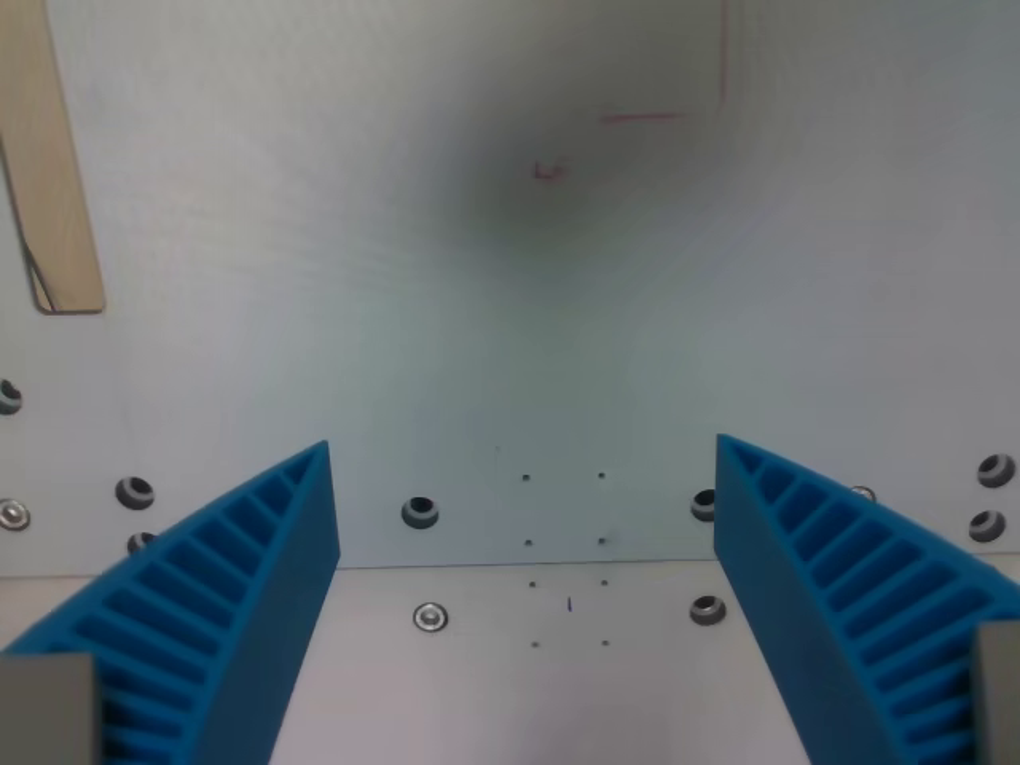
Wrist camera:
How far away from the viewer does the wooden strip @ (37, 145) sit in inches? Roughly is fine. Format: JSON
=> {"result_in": 16}
